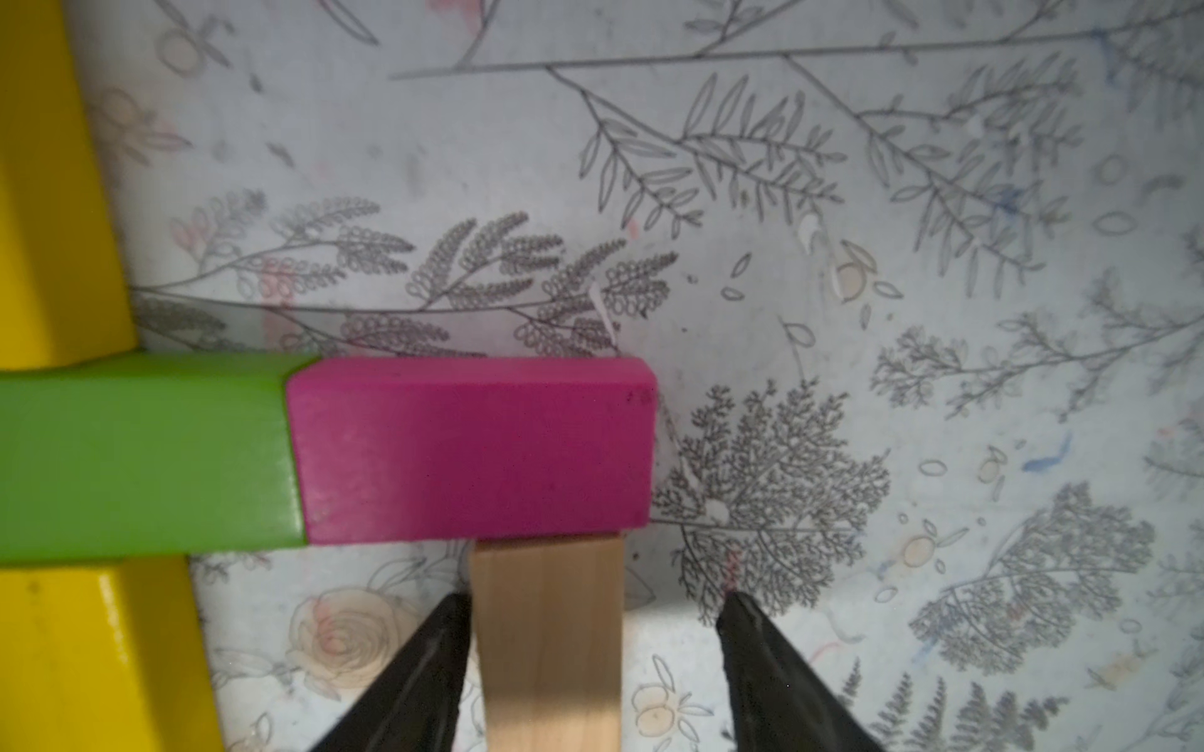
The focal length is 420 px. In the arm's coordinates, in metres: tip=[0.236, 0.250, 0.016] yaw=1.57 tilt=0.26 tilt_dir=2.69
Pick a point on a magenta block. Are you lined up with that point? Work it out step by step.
Magenta block: at (441, 447)
Spot straight below the gripper: (598, 616)
Gap right in the image ≈ -0.028 m
Gap up in the image ≈ 0.043 m
Image right, in the arm's axes = (cos(yaw), sin(yaw)) = (cos(1.57), sin(1.57)) = (0.001, 1.000)
Image up, in the arm's axes = (-sin(yaw), cos(yaw)) = (-1.000, 0.001)
Move = gap right * image right + gap up * image up = -0.028 * (0.001, 1.000) + 0.043 * (-1.000, 0.001) = (-0.043, -0.028) m
New position = tip + move = (0.236, 0.250) + (-0.043, -0.028) = (0.193, 0.222) m
Distance to move = sqrt((-0.043)^2 + (-0.028)^2) = 0.051 m
Lined up (within 0.02 m)? 0.051 >= 0.02, so no
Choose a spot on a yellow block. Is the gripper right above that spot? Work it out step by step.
Yellow block: at (102, 675)
Spot straight below the gripper: (598, 616)
Gap right in the image ≈ -0.092 m
Gap up in the image ≈ 0.003 m
Image right, in the arm's axes = (cos(yaw), sin(yaw)) = (cos(1.57), sin(1.57)) = (0.001, 1.000)
Image up, in the arm's axes = (-sin(yaw), cos(yaw)) = (-1.000, 0.001)
Move = gap right * image right + gap up * image up = -0.092 * (0.001, 1.000) + 0.003 * (-1.000, 0.001) = (-0.003, -0.092) m
New position = tip + move = (0.236, 0.250) + (-0.003, -0.092) = (0.233, 0.158) m
Distance to move = sqrt((-0.003)^2 + (-0.092)^2) = 0.092 m
Lined up (within 0.02 m)? 0.092 >= 0.02, so no
